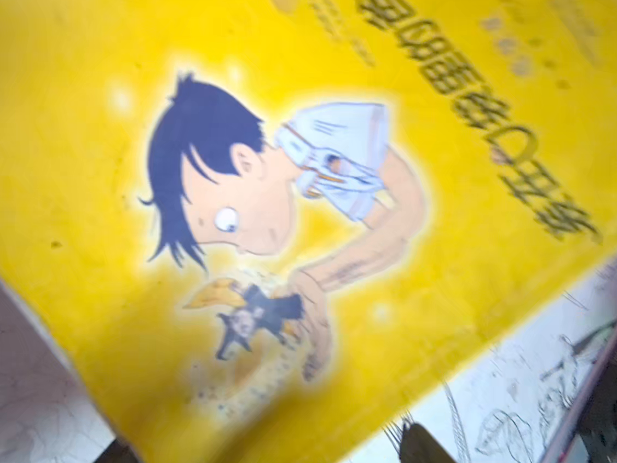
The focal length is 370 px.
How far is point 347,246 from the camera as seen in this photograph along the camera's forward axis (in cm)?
12.3

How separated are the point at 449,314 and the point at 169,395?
0.090 meters

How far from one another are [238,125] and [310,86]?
28 millimetres

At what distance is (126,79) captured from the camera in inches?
4.00

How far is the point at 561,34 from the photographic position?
13.9cm

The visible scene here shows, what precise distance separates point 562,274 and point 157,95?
141 millimetres

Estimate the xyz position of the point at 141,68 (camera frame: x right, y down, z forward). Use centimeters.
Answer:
(-4.9, -4.4, 10.4)

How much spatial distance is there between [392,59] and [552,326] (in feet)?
0.960

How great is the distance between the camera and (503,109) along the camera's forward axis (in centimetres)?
13.6

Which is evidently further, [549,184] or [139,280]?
[549,184]

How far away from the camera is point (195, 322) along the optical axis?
103 millimetres

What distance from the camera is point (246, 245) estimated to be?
112mm

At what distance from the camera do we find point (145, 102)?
0.103m

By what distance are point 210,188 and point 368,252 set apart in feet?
0.180

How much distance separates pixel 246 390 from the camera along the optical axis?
0.107m

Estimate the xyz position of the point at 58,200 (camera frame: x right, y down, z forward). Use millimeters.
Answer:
(-66, -7, 91)

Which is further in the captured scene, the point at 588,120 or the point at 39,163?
the point at 588,120

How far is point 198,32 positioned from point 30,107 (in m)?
0.051

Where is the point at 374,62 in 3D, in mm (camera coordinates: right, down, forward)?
(22, -54, 130)

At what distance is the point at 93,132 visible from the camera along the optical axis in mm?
96

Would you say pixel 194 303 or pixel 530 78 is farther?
pixel 530 78
